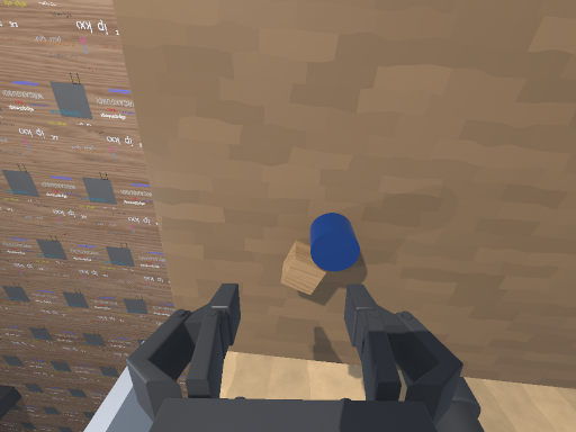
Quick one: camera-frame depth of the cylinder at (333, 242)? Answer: Close to 20.6 cm.
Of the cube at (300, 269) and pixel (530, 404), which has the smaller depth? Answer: The cube at (300, 269), I think.
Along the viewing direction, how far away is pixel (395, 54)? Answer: It's about 17.2 cm away.
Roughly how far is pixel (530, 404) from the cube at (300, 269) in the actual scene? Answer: Just about 85.4 cm.
